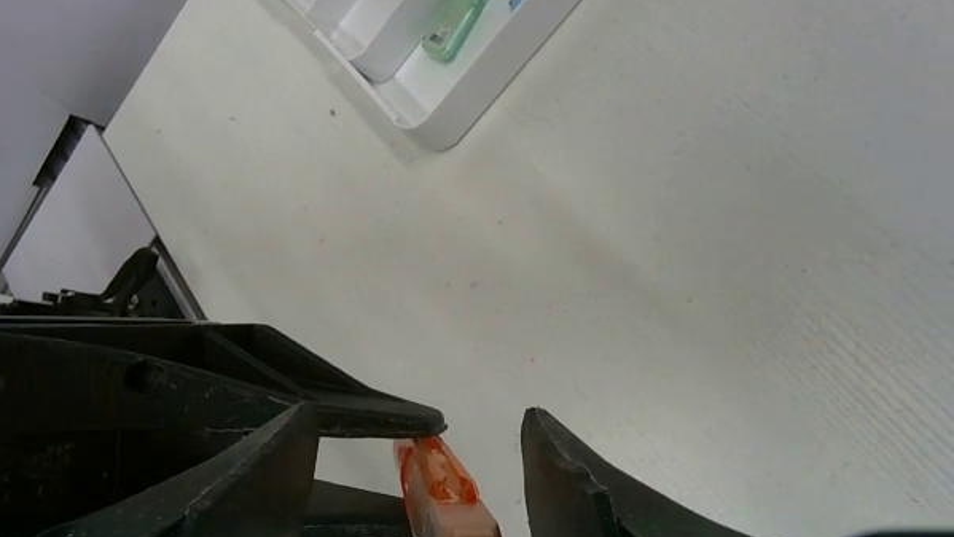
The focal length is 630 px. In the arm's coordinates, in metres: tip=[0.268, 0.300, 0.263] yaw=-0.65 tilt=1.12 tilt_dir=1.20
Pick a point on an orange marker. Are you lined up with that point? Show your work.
Orange marker: at (456, 533)
Going straight down, the gripper lands at: (642, 439)
Offset right in the image ≈ 0.019 m, after correcting for the viewing angle (in raw pixels, the point is left of the landing spot)
Offset up in the image ≈ -0.023 m
Image right, in the arm's axes = (cos(yaw), sin(yaw)) = (cos(-0.65), sin(-0.65)) = (0.796, -0.605)
Image up, in the arm's axes = (-sin(yaw), cos(yaw)) = (0.605, 0.796)
Move = offset right * image right + offset up * image up = 0.019 * (0.796, -0.605) + (-0.023) * (0.605, 0.796) = (0.001, -0.030) m
Goal = tip + move = (0.268, 0.300) + (0.001, -0.030) = (0.269, 0.270) m
Distance to move = sqrt(0.001^2 + (-0.030)^2) = 0.030 m
Lined up (within 0.02 m)? 0.030 >= 0.02, so no
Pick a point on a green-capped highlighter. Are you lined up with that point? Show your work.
Green-capped highlighter: at (461, 13)
Going straight down, the gripper lands at: (642, 439)
Offset right in the image ≈ -0.103 m
Offset up in the image ≈ 0.292 m
Image right, in the arm's axes = (cos(yaw), sin(yaw)) = (cos(-0.65), sin(-0.65)) = (0.796, -0.605)
Image up, in the arm's axes = (-sin(yaw), cos(yaw)) = (0.605, 0.796)
Move = offset right * image right + offset up * image up = -0.103 * (0.796, -0.605) + 0.292 * (0.605, 0.796) = (0.095, 0.295) m
Goal = tip + move = (0.268, 0.300) + (0.095, 0.295) = (0.363, 0.595) m
Distance to move = sqrt(0.095^2 + 0.295^2) = 0.310 m
Lined up (within 0.02 m)? 0.310 >= 0.02, so no
